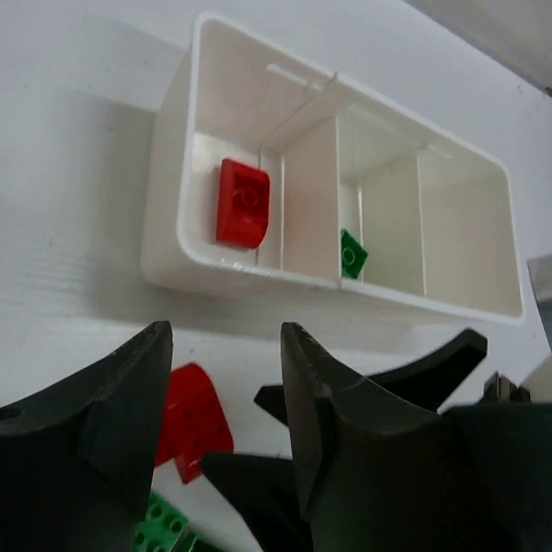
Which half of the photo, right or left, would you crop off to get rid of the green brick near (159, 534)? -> left
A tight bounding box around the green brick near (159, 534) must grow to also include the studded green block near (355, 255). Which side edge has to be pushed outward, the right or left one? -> right
